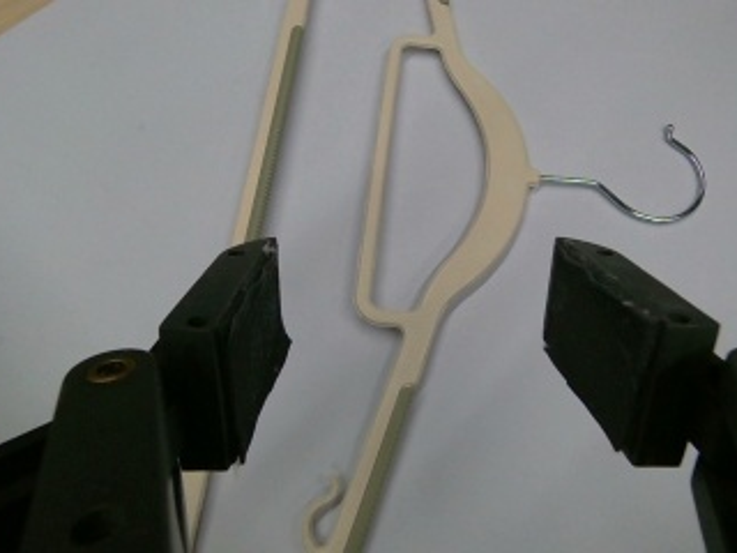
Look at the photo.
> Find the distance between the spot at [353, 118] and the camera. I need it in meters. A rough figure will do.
The spot at [353, 118] sits about 0.25 m away.
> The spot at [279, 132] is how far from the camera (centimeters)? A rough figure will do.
25 cm.
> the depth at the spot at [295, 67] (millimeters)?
Depth: 263 mm.
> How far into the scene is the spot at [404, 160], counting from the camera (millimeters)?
The spot at [404, 160] sits about 241 mm away.
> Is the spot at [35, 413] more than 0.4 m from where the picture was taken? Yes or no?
no
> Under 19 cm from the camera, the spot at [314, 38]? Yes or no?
no
